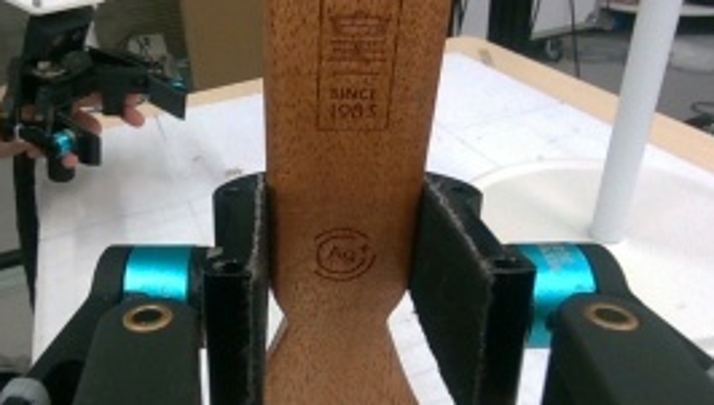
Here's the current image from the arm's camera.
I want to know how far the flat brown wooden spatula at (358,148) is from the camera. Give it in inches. About 3.5in from the camera.
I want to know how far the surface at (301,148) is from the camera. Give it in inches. About 3.4in from the camera.
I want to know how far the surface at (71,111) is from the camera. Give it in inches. About 16.2in from the camera.
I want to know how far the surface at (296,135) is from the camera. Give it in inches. About 3.4in from the camera.
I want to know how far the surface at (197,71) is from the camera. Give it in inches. About 77.1in from the camera.
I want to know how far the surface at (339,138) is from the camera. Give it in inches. About 3.4in from the camera.
